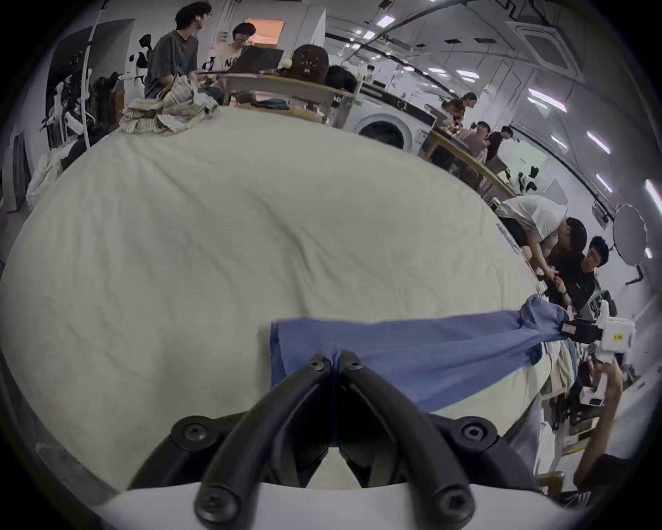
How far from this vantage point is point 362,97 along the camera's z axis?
0.914 meters

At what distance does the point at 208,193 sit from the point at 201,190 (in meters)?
0.016

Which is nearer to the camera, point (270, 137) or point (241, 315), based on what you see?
point (241, 315)

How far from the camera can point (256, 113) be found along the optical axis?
2.032 ft

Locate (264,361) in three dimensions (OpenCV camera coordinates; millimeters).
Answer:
(-62, 88, 161)

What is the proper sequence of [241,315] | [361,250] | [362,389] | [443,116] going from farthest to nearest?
1. [443,116]
2. [361,250]
3. [241,315]
4. [362,389]

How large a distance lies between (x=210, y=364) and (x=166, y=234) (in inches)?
6.81

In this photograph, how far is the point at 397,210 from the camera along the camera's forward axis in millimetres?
399

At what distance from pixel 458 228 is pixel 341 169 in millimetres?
366

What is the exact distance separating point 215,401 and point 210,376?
2.4cm

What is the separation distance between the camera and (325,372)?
0.283ft

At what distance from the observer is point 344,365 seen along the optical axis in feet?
0.291

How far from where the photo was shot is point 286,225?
266 mm

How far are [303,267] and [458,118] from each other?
266.3 centimetres

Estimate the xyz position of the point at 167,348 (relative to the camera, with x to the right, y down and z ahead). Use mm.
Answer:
(-153, 78, 131)

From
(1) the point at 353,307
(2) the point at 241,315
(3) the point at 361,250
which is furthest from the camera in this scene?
(3) the point at 361,250

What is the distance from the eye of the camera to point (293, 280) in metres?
0.221

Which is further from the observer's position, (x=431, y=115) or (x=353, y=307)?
(x=431, y=115)

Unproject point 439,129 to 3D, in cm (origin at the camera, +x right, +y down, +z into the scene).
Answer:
(82.3, -104.1, 111.8)

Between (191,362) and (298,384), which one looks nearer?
(298,384)

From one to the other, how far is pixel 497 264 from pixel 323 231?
0.552m

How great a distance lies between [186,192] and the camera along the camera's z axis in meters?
0.241

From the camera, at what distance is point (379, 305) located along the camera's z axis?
0.238 meters
